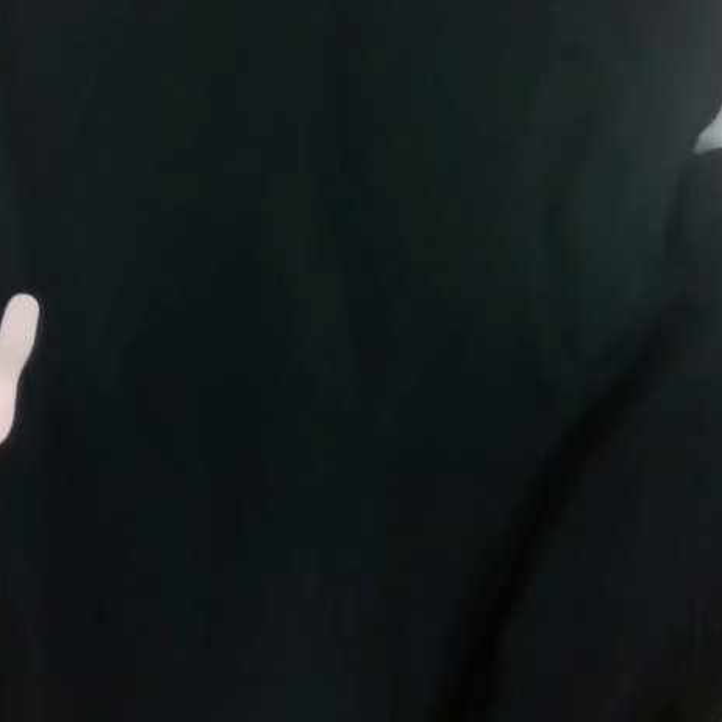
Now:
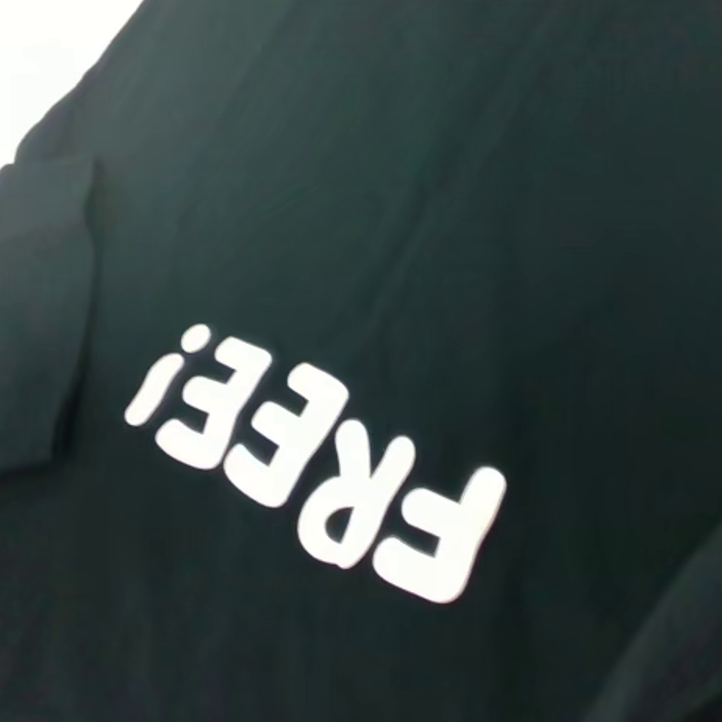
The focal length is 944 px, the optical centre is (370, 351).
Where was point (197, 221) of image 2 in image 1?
out of view
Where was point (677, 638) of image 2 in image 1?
[210, 406]
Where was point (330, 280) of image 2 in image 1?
out of view
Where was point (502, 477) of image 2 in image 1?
[36, 302]
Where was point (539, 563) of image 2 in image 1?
[80, 376]
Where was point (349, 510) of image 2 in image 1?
out of view
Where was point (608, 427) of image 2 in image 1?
[126, 218]
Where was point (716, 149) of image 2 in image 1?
out of view
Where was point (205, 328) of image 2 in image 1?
out of view
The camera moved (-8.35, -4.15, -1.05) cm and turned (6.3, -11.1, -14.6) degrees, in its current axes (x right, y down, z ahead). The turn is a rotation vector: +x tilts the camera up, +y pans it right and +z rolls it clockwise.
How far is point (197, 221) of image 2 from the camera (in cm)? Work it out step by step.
Match in image 1: out of view, so can't triangulate
Estimated depth: about 43.7 cm
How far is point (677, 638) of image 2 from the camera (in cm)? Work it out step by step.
Match in image 1: (210, 406)
Lens distortion: small
Corrected for the turn = (210, 406) rotated by (-6.3, 11.1, 14.6) degrees = (370, 490)
Disparity in x = 370 - 677 = -307 px
Pixels from centre = 370 - 370 = 0 px
Depth = (focal length * move right - pixels from centre * move ahead) / disparity = (944 * (-8.35) - 0 * (-1.05)) / (-307) = (-7882.4 - 0) / (-307) = -7882.4 / (-307) = 25.7 cm
